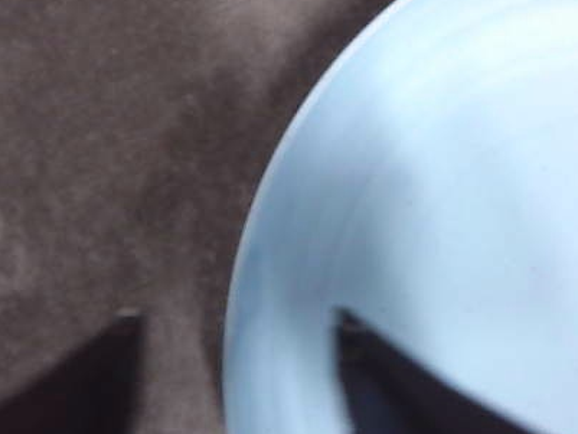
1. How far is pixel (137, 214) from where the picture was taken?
15.9 cm
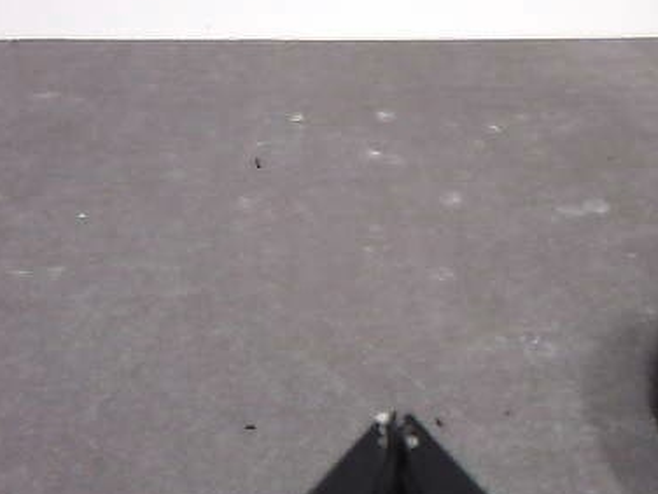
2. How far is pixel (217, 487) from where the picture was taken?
27.5 cm
